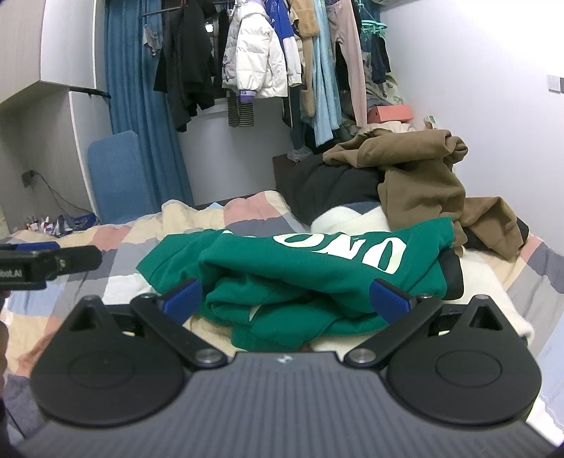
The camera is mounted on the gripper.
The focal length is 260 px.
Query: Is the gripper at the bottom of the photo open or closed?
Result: The gripper is open.
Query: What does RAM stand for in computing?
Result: Random access memory
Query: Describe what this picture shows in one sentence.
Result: A black gripper with blue-tipped fingers faces a bed piled with clothes, with more garments hanging from a rail behind it.
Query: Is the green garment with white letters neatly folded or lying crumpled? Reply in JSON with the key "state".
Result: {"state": "crumpled"}
Query: How far away does the point at (276, 79) sit from the point where this was shot? [millimetres]
Result: 1327
Query: Which has the lower depth value, the soft patchwork quilt at (116, 246) or the point at (339, 185)?
Result: point at (339, 185)
